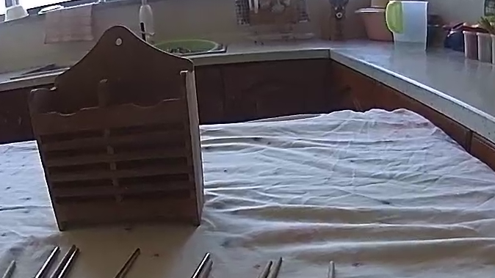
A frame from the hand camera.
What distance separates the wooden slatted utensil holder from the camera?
Estimated at 0.387 m.
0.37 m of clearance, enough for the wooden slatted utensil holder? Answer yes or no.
Yes.
